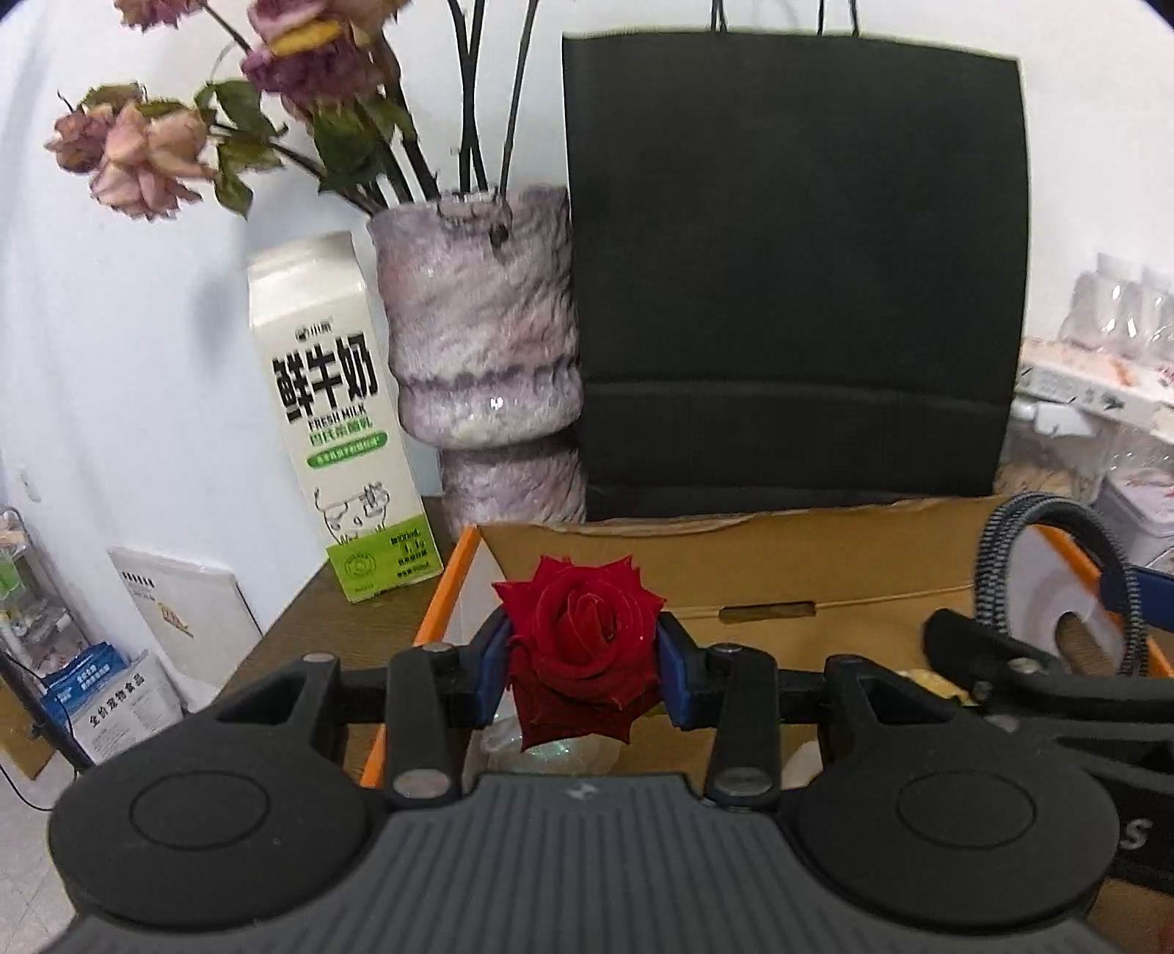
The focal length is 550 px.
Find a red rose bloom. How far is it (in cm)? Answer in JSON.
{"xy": [578, 646], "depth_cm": 13.0}
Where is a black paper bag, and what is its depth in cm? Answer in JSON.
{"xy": [793, 279], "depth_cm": 24.8}
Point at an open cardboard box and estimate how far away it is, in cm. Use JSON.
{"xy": [734, 573], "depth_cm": 28.9}
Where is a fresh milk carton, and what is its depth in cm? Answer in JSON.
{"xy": [334, 412], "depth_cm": 29.1}
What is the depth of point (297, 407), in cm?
28.0
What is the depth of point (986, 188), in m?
0.187
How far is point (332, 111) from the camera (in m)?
0.218
